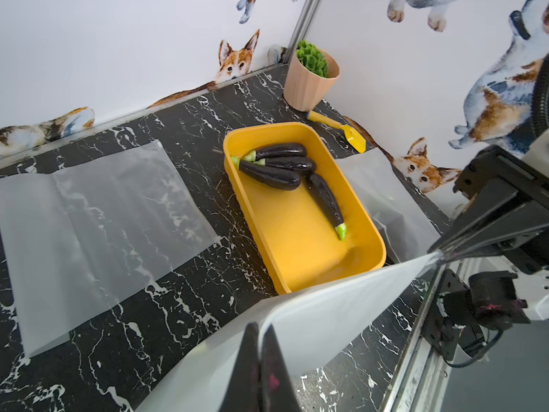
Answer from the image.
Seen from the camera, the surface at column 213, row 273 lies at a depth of 42.1cm.
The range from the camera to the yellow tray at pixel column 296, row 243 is 50.6cm.
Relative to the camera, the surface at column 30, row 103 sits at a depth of 35.8cm.
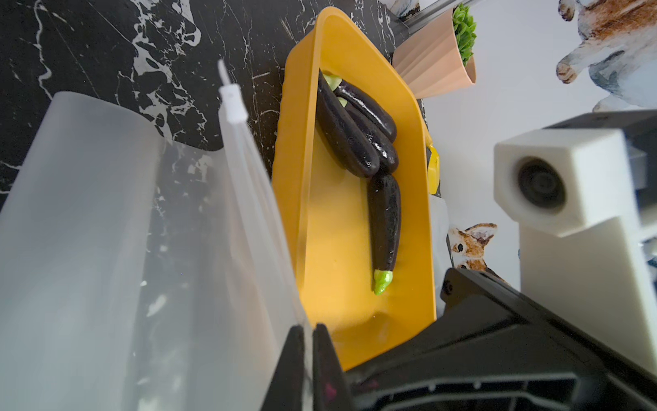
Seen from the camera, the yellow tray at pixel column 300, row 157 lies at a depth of 22.2cm.
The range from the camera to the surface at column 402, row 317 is 37.6cm.
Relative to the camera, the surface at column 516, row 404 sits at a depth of 9.6cm.
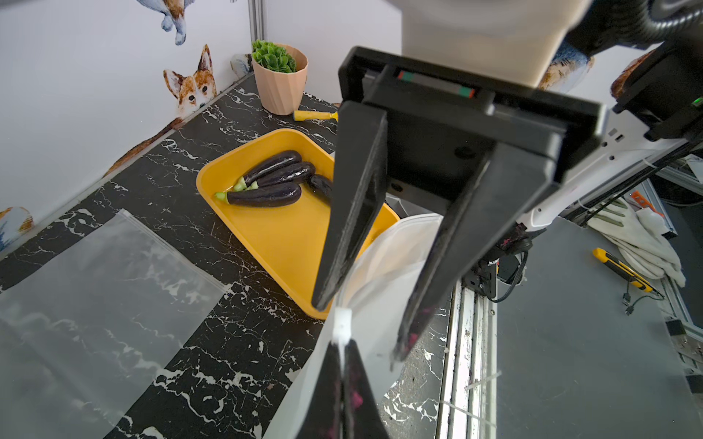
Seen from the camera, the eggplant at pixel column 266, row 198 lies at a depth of 47.9cm.
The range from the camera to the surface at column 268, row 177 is 50.8cm.
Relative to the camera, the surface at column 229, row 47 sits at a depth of 65.0cm.
